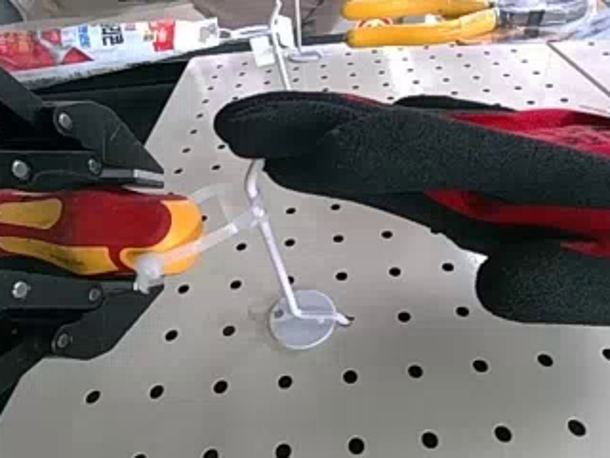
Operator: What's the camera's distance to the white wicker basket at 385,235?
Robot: I'd need a view that shows the white wicker basket, and this one doesn't.
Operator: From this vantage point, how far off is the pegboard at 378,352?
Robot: 7.5 inches or so.
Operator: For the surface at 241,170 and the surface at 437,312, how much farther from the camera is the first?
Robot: Depth difference is 4.3 inches.
